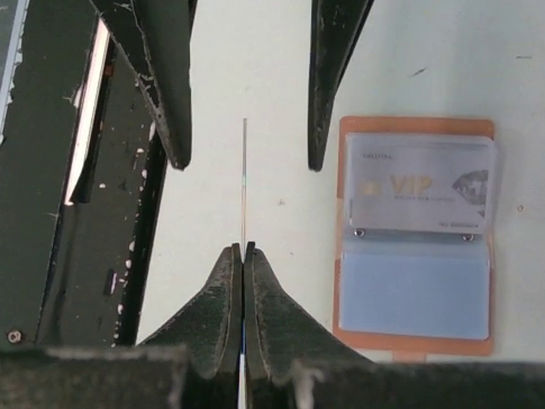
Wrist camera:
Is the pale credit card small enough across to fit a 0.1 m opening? Yep
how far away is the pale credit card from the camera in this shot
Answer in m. 0.320 m
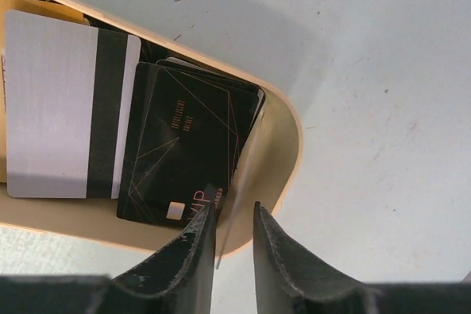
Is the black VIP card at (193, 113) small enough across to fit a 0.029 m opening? Nope
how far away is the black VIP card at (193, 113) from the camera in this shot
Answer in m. 0.175 m
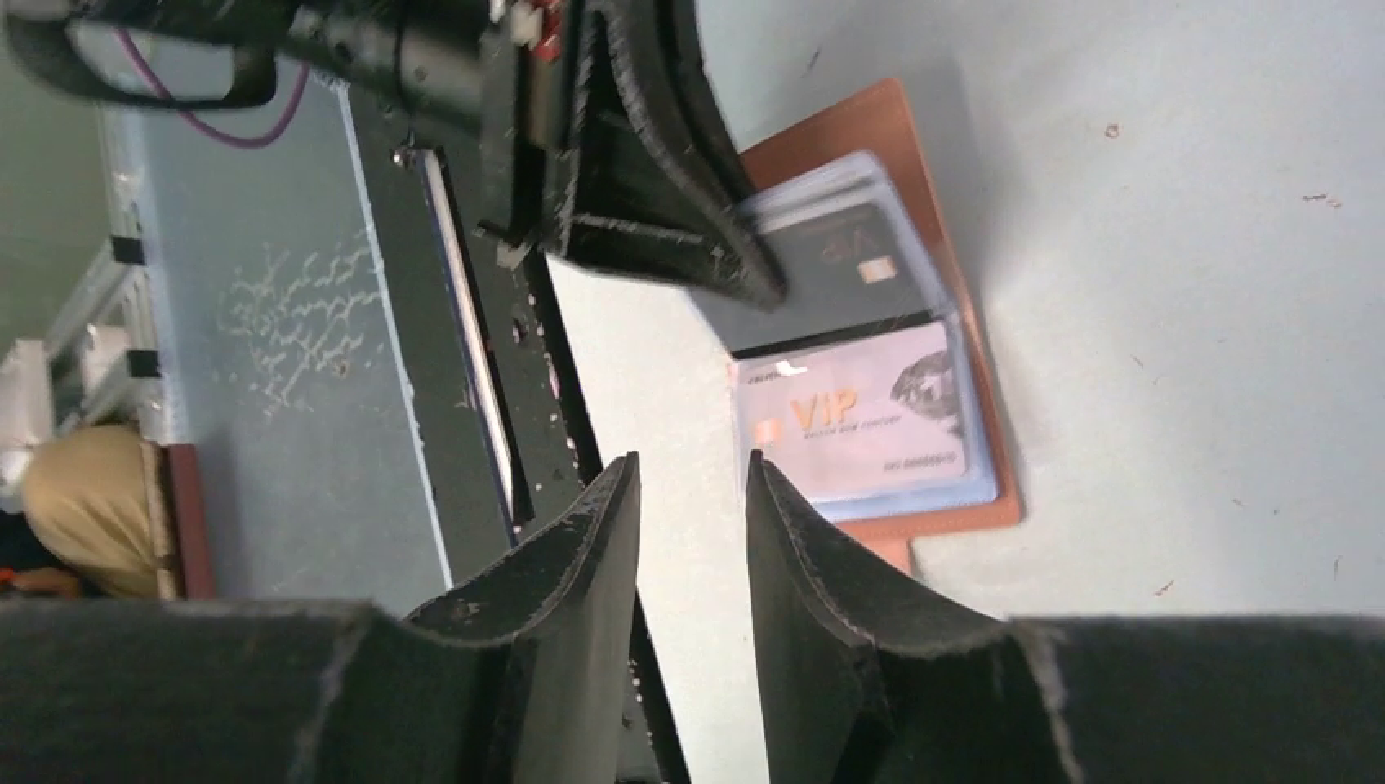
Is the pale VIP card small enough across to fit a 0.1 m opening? Yep
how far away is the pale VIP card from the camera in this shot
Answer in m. 0.261 m
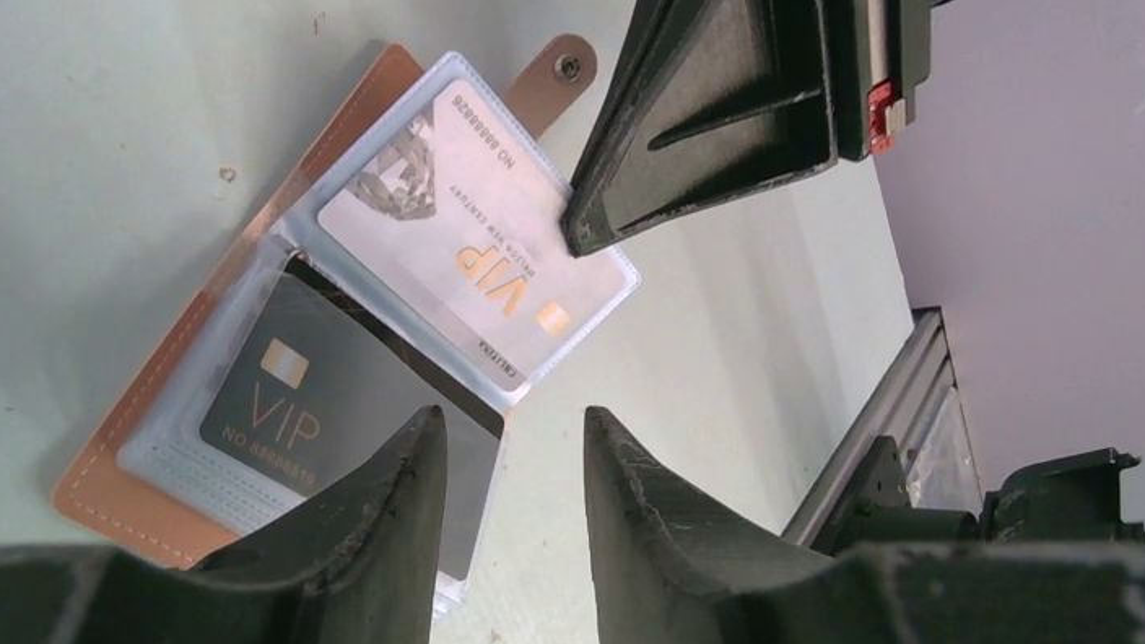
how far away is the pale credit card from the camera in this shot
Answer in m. 0.195 m
